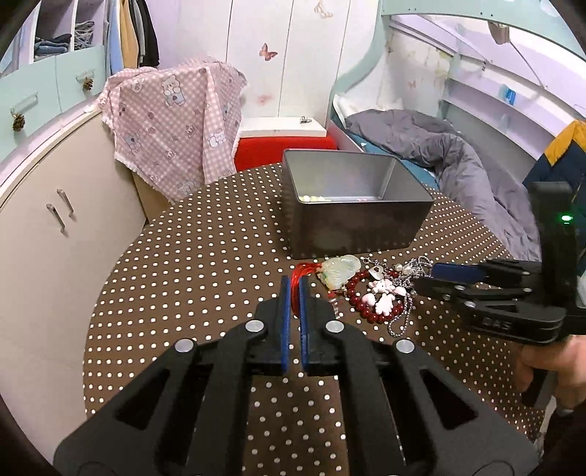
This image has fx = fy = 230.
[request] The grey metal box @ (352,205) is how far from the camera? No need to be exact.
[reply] approximately 176 mm
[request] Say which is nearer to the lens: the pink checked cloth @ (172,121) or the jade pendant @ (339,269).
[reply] the jade pendant
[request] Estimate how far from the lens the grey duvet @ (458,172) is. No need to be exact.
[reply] approximately 771 mm
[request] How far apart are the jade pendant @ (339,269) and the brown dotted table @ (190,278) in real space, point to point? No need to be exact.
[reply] approximately 135 mm
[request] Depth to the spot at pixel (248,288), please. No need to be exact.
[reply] approximately 185 mm
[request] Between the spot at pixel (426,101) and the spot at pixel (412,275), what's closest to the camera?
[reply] the spot at pixel (412,275)
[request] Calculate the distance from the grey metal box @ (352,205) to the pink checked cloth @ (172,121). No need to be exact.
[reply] approximately 865 mm
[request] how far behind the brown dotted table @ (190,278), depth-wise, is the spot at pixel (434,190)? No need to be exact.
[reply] approximately 156 mm
